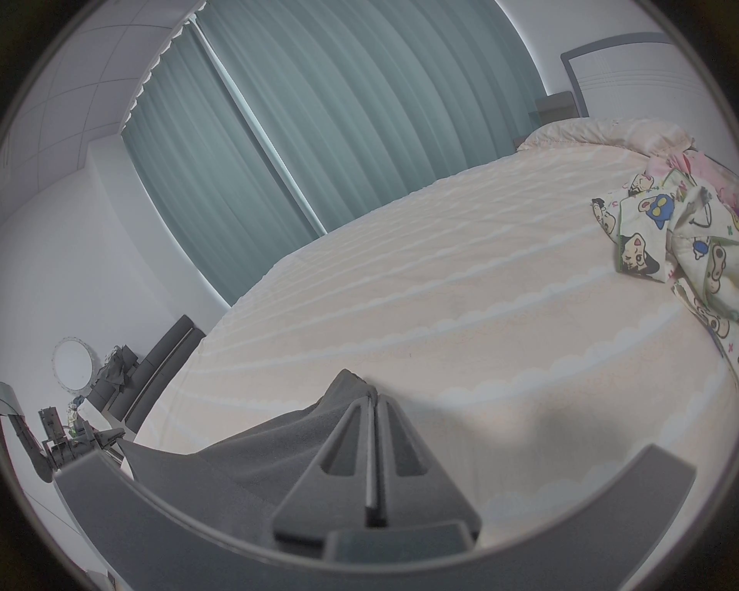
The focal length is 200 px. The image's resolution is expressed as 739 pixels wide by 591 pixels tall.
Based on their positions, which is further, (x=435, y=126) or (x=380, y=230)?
(x=435, y=126)

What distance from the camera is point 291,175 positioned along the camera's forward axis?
1178mm

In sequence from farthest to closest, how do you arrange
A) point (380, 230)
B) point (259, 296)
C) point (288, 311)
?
point (259, 296) > point (380, 230) > point (288, 311)

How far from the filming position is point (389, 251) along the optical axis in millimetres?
418

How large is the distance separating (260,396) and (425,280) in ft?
0.919

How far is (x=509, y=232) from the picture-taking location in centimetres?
25.3

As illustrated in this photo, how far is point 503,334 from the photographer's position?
0.148 metres

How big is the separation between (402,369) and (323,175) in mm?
1337

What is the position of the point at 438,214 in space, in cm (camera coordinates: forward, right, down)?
(45.8, 17.1, -19.9)

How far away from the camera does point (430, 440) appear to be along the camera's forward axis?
0.115 m

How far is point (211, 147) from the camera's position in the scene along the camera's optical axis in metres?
1.047

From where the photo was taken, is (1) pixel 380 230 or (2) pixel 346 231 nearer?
(1) pixel 380 230

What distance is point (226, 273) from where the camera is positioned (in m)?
1.760

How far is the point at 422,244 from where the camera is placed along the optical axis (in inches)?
14.31

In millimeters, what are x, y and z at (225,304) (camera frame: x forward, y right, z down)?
(2007, -1668, 107)

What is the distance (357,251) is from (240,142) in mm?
1402

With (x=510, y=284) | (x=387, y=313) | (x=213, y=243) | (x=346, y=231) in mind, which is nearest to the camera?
(x=510, y=284)

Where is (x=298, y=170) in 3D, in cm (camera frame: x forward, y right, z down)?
(115.2, -47.0, -83.1)

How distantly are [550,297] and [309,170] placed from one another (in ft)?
4.632

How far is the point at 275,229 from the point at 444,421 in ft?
5.365

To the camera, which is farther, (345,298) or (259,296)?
(259,296)

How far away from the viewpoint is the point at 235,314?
0.717 meters

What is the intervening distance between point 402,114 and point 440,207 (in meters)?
0.897
